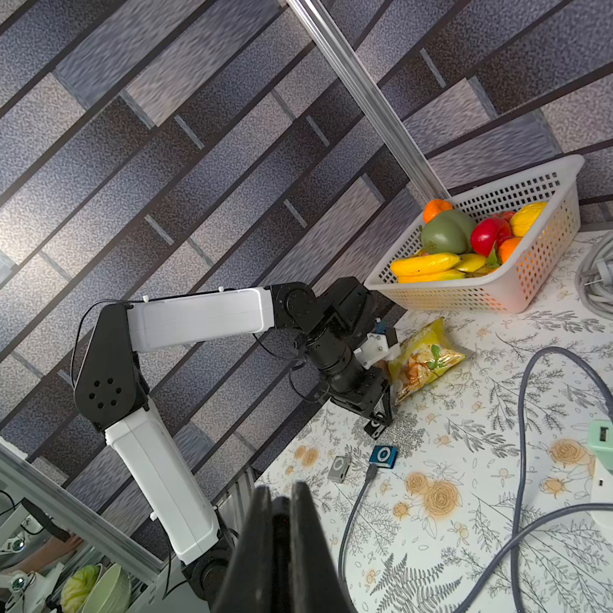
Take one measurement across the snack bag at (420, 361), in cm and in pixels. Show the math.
True span ≈ 7.7 cm
Edge pixels: (407, 340), (432, 380)
Apparent span = √((432 − 407)² + (380 − 340)²) = 47 px
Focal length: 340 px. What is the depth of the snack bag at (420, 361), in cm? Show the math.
Depth = focal length × true span / apparent span = 340 × 7.7 / 47 = 55.7 cm
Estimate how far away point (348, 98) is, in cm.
76.2
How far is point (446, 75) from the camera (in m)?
0.601
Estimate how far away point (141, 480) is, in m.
0.413
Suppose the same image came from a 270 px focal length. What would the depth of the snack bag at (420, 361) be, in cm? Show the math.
Depth = focal length × true span / apparent span = 270 × 7.7 / 47 = 44.2 cm
